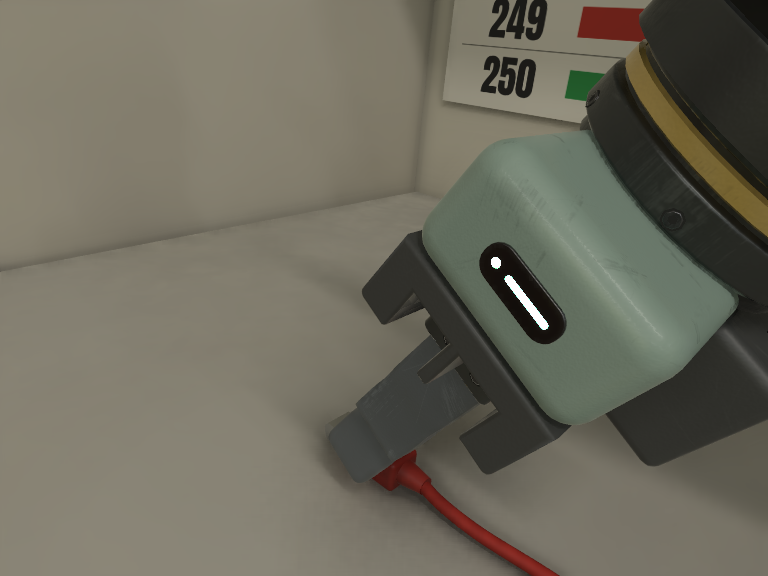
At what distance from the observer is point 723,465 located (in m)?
0.241

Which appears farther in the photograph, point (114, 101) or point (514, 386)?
point (114, 101)

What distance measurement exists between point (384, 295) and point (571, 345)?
4.1cm

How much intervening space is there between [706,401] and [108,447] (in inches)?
8.11

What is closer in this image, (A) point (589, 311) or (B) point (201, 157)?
(A) point (589, 311)

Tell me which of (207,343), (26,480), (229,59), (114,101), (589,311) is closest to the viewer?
(589,311)

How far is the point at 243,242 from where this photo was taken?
440 millimetres

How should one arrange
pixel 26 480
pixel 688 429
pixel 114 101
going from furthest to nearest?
pixel 114 101 > pixel 26 480 > pixel 688 429

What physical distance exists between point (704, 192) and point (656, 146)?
0.037 ft

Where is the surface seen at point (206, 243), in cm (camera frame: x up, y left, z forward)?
(3.4, 13.6, 43.1)

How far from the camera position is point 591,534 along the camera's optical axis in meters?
0.200

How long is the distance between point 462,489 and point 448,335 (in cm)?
12.8

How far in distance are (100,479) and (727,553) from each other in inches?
8.85

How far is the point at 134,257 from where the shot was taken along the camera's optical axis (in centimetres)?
39.4

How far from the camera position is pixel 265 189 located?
511 mm

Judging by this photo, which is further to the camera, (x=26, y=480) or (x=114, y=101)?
(x=114, y=101)

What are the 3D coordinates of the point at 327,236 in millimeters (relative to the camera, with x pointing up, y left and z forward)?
(43, 47, 471)

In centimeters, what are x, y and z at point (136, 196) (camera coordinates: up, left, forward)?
(6.9, 18.7, 42.5)

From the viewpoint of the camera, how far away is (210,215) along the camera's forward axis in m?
0.478

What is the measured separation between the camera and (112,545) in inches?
7.05

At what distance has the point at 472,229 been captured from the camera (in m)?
0.097

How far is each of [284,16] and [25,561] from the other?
1.401ft

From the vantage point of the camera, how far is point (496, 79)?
1.822ft
